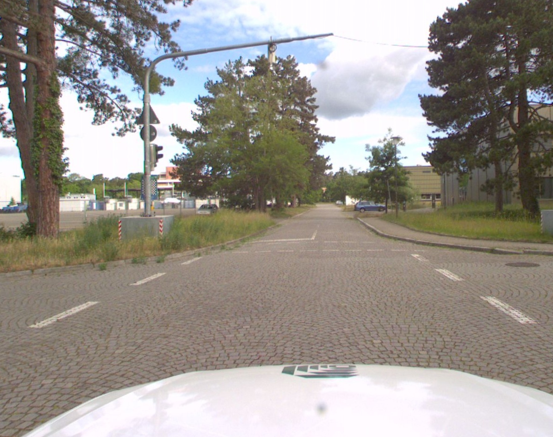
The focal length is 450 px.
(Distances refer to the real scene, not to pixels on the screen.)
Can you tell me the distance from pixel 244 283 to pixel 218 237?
28.6 feet

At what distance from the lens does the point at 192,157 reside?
4662cm

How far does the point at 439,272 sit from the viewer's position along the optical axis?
29.8 feet

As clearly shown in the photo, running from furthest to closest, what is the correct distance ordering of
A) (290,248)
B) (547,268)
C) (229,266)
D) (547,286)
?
(290,248) → (229,266) → (547,268) → (547,286)

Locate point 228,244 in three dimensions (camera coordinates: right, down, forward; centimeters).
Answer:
(-169, 92, 1676)

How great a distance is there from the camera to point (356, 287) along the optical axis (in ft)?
25.3

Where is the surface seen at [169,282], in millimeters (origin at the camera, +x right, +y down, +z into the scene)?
(-2003, 1186, 8918)

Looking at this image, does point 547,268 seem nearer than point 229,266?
Yes

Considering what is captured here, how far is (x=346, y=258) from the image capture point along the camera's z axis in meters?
11.7

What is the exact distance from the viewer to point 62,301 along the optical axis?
7573 mm

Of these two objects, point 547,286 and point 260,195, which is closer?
point 547,286

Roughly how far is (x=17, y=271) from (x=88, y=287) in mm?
3200

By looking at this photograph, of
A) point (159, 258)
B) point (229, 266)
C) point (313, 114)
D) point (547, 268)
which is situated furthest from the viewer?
point (313, 114)

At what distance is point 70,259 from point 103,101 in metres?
12.2

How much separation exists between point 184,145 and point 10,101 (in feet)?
135

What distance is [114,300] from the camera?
7569mm

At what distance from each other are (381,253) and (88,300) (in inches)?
316

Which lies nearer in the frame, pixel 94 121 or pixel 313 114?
pixel 94 121

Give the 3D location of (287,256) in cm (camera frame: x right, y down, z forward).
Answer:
(34, 101, 1253)

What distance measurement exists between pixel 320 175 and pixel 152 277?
68.7m

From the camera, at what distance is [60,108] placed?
50.5ft

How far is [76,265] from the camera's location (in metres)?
11.5

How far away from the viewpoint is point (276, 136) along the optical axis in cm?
4237
